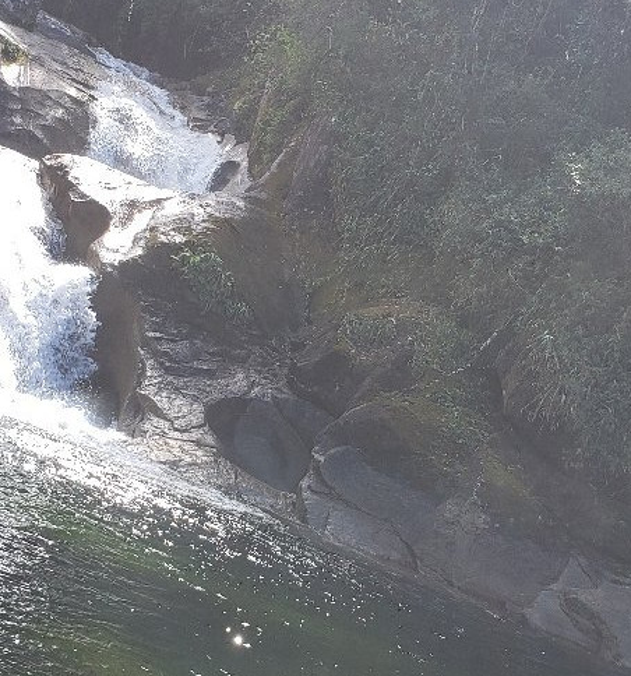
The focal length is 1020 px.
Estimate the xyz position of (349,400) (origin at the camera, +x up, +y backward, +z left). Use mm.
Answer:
(-1556, -25436, -859)

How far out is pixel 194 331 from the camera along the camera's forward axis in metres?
26.7

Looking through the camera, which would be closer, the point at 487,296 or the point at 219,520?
the point at 219,520

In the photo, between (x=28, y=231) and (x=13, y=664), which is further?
(x=28, y=231)

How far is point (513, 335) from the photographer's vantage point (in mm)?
26270

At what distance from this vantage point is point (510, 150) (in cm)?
3180

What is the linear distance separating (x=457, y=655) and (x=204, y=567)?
4591 millimetres

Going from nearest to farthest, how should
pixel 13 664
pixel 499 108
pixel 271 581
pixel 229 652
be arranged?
pixel 13 664, pixel 229 652, pixel 271 581, pixel 499 108

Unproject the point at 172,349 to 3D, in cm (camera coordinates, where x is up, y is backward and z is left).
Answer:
(-31, -2578, 359)

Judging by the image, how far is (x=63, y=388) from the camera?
25308 millimetres

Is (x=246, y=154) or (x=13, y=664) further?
(x=246, y=154)

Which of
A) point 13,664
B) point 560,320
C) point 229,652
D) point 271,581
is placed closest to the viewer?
point 13,664

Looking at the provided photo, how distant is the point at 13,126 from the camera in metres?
33.6

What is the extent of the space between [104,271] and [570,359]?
12219 millimetres

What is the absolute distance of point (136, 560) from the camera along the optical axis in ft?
50.2

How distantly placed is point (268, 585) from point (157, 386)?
9.02m

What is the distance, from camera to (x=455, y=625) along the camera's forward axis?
19166 millimetres

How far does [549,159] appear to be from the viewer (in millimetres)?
31584

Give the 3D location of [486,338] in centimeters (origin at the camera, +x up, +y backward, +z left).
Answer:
(-2, -2671, -450)

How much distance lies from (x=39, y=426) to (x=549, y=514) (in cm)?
1169

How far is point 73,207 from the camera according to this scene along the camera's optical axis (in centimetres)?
2973

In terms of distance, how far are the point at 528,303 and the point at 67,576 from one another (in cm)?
1610

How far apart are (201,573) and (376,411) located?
361 inches
